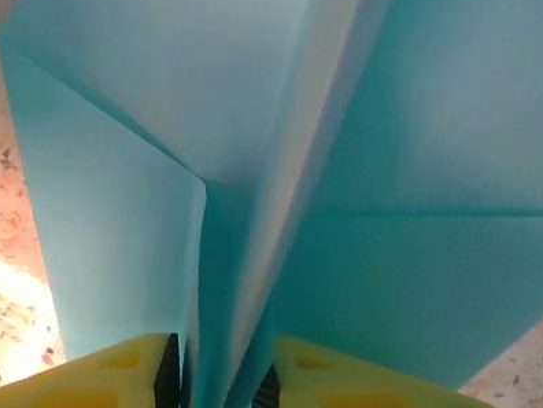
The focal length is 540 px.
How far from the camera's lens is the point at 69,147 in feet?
0.333

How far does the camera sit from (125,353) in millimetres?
81

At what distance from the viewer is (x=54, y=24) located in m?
0.098

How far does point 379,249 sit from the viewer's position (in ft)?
0.342

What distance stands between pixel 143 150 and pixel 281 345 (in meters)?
0.044

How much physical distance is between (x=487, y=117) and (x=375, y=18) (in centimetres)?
2.7

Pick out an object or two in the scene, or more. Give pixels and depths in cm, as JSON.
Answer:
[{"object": "paper plane", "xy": [220, 6], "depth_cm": 9.7}]

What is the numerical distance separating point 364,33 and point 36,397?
7.9 centimetres

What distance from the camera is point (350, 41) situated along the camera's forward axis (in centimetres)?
9.8

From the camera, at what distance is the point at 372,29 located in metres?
0.098

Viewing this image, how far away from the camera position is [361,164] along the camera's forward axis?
0.334 feet

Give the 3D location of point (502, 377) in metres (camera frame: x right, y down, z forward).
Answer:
(0.043, 0.032, 0.109)

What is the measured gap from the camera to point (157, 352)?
81mm

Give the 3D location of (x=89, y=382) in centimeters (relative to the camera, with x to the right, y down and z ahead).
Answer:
(-2.4, 2.4, 7.1)

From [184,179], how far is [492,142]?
0.057 m
